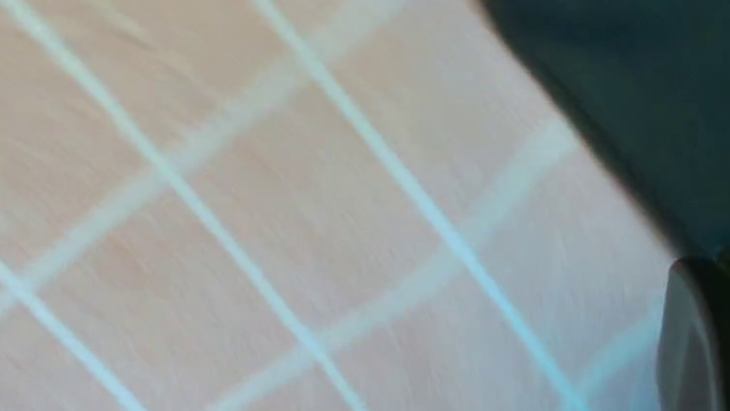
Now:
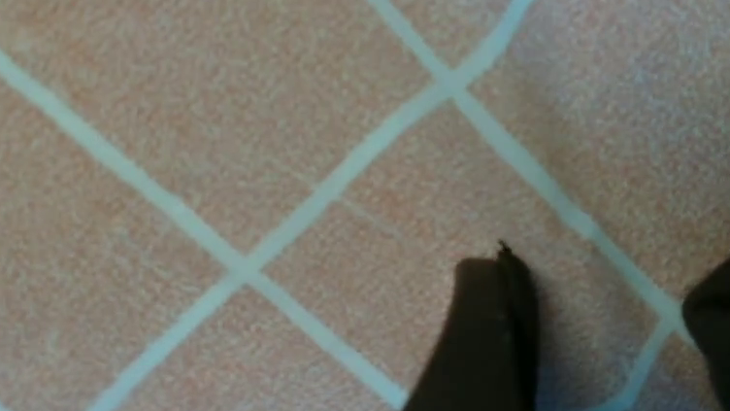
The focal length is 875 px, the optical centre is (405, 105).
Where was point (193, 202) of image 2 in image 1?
out of view
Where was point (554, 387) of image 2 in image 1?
on the gripper
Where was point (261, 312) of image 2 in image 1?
out of view
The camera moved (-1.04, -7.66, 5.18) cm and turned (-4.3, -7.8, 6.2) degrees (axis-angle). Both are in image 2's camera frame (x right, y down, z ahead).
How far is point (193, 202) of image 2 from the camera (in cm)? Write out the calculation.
In image 1: out of view, so can't triangulate
Estimated depth ≈ 11.1 cm
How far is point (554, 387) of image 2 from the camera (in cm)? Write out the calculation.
In image 1: it moves with the camera, so can't triangulate
Estimated depth ≈ 8.6 cm
